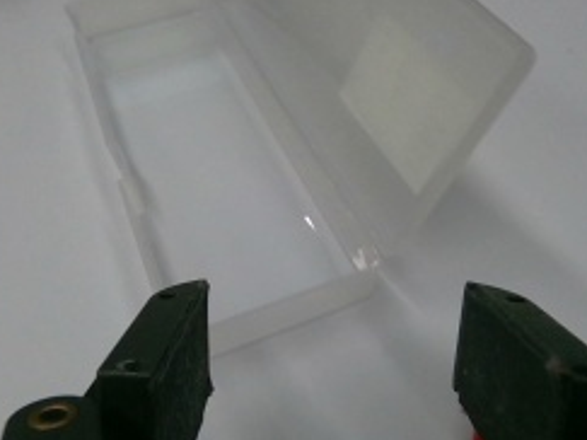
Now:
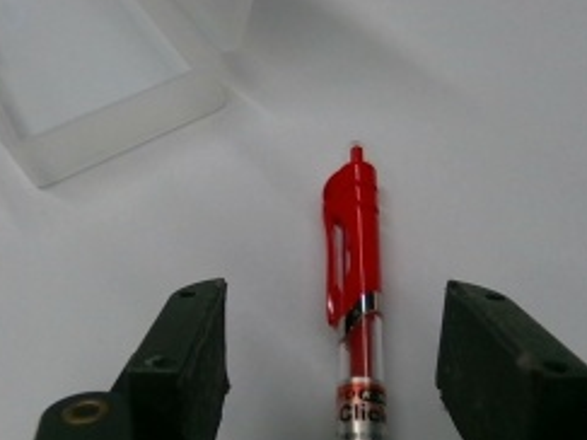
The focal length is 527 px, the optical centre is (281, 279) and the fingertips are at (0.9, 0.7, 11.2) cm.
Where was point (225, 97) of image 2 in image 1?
[375, 287]
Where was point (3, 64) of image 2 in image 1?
[160, 216]
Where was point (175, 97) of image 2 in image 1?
[330, 293]
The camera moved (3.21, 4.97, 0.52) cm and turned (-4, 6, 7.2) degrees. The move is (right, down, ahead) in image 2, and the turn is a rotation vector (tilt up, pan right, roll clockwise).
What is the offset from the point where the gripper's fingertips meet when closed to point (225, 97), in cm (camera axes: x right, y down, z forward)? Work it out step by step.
Match in image 1: (375, 287)
Lens distortion: small
Corrected for the turn = (375, 287) rotated by (4, -6, -7.2) degrees = (317, 242)
Parallax in y = 242 - 97 = 145 px
Pixels from centre = 242 - 279 = -37 px
Depth = (focal length × move down - pixels from centre × move ahead) / parallax = (527 × 4.97 - (-37) × 0.52) / 145 = (2619.19 - (-19.24)) / 145 = 2638.43 / 145 = 18.2 cm
Right of the camera = (x - centre x) × depth / focal length = (225 - 281) × 18.2 / 527 = -1.9 cm
Down from the camera = (y - centre y) × depth / focal length = (97 - 279) × 18.2 / 527 = -6.3 cm
Offset = (right, down, depth) - fingertips = (-1.9, -6.3, 18.2) - (0.9, 0.7, 11.2) = (-2.8, -7.0, 7.0) cm
Would closing now pinch that exact spot? no
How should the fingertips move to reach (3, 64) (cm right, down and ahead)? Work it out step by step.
Match in image 1: (160, 216)
Lens distortion: small
Corrected for the turn = (160, 216) rotated by (4, -6, -7.2) degrees = (89, 196)
Parallax in y = 196 - 64 = 132 px
Pixels from centre = 196 - 279 = -83 px
Depth = (focal length × move down - pixels from centre × move ahead) / parallax = (527 × 4.97 - (-83) × 0.52) / 132 = (2619.19 - (-43.16)) / 132 = 2662.35 / 132 = 20.2 cm
Right of the camera ≈ -10.8 cm
Down from the camera ≈ -8.4 cm
Offset = (right, down, depth) - fingertips = (-10.8, -8.4, 20.2) - (0.9, 0.7, 11.2) = (-11.7, -9.1, 9.0) cm
Would closing now pinch that exact spot? no
